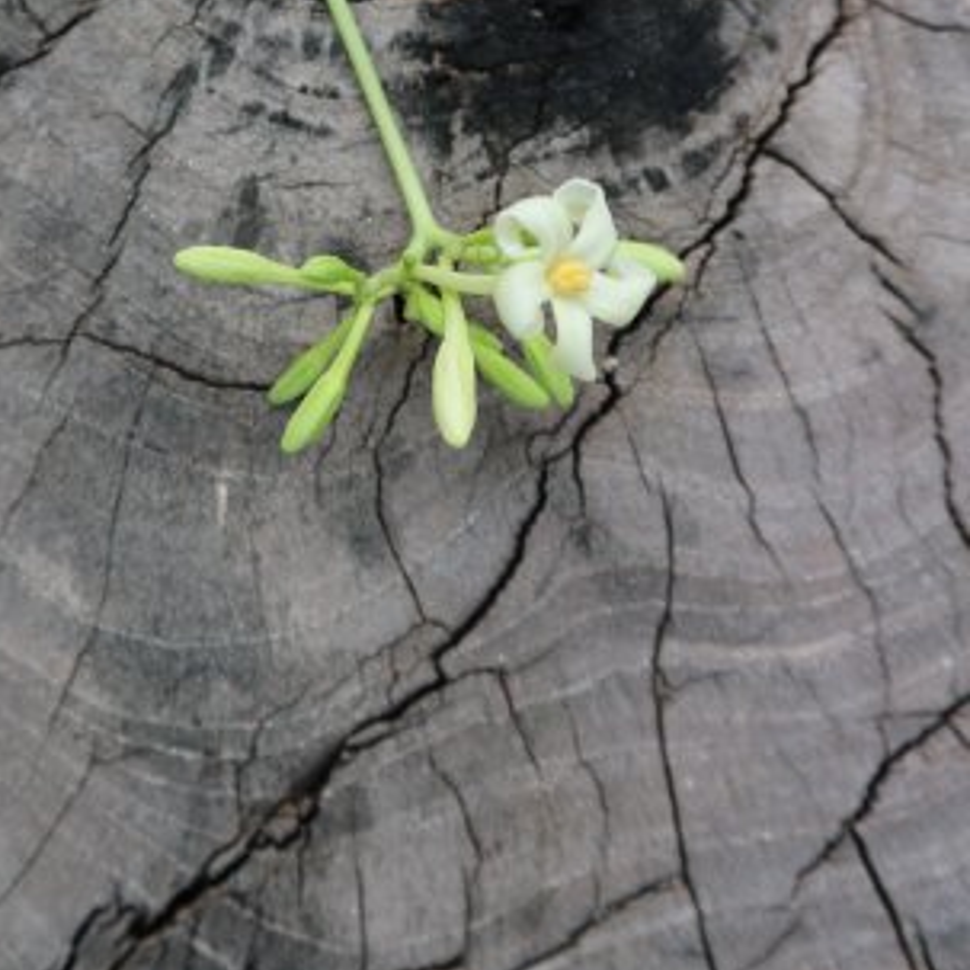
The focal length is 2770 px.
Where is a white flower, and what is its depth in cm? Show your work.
Location: (568, 270)
Edge pixels: (549, 200), (590, 382)
Apparent size = √((590 − 549)² + (382 − 200)²) = 187 px
True size ≈ 2.7 cm
Depth = focal length × true size ÷ apparent size = 2770 × 2.7 ÷ 187 = 40.0 cm
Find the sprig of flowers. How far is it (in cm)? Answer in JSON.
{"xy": [446, 267], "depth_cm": 42.1}
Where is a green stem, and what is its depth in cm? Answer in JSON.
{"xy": [347, 30], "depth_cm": 43.6}
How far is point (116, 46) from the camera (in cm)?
44.5
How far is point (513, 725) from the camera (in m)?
0.416
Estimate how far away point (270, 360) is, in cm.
43.2
